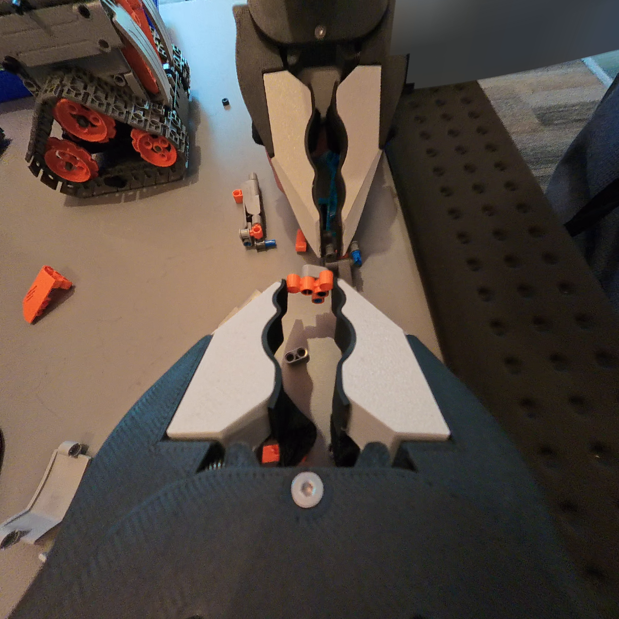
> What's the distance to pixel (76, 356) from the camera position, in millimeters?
roughly 184 mm
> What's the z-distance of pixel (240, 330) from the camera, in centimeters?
roughly 9.6 cm
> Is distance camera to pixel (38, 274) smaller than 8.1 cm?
no
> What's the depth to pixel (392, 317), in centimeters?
roughly 17.8 cm
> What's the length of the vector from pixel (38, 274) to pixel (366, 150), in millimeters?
roughly 251 mm
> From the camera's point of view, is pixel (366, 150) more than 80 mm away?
yes
